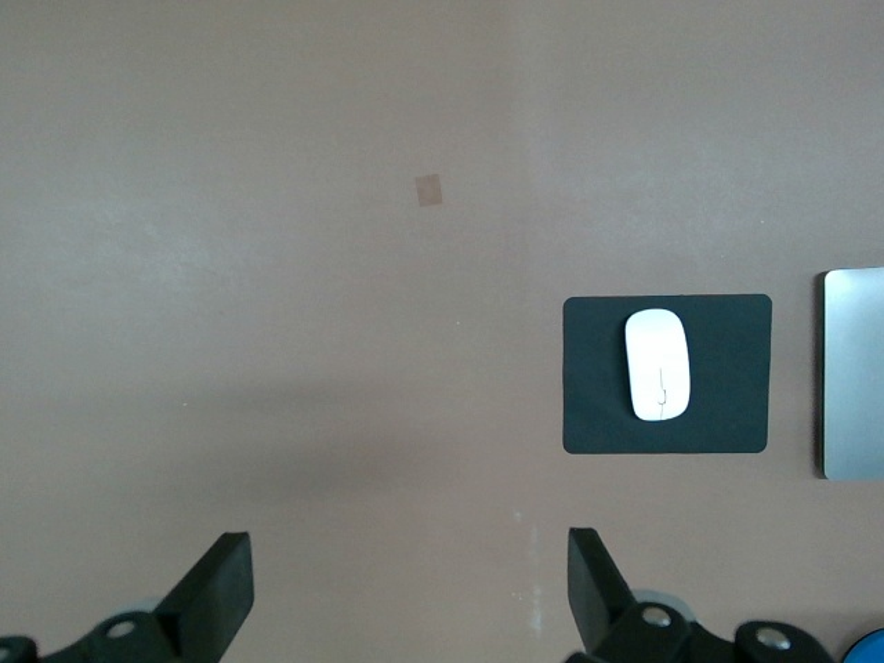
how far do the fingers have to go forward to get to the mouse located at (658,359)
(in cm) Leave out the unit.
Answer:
36.4
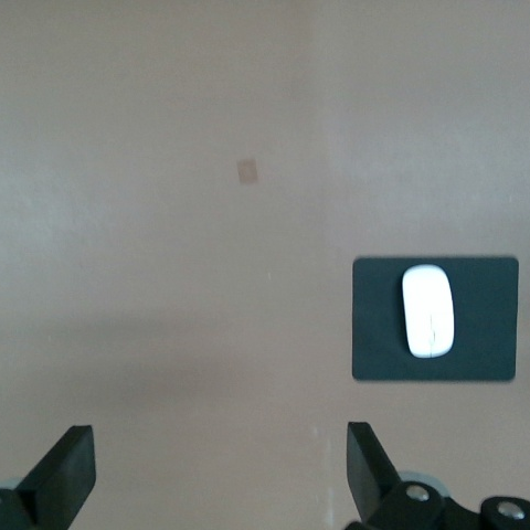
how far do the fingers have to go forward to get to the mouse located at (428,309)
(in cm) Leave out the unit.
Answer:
36.4
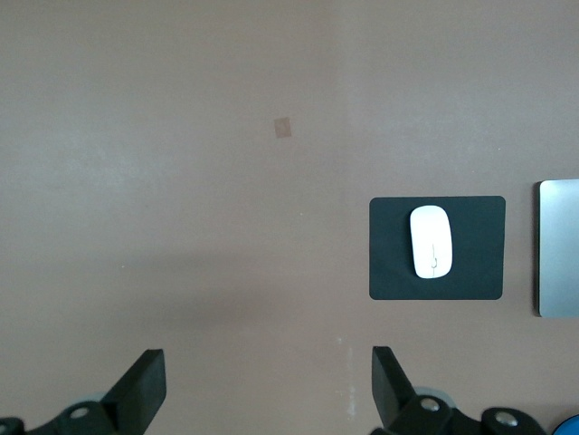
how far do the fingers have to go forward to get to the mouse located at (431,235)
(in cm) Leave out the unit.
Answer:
36.7
